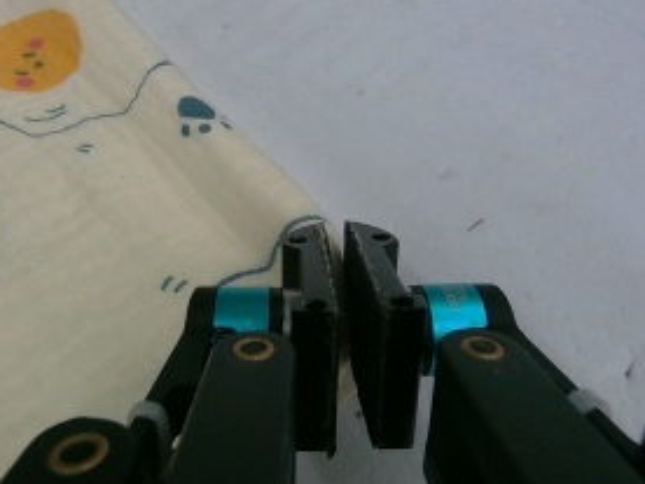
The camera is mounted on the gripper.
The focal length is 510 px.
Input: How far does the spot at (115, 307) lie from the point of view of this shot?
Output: Maybe 0.102 metres.
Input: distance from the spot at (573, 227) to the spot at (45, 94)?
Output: The distance is about 0.150 metres.
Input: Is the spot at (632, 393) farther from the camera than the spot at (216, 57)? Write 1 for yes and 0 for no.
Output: 0
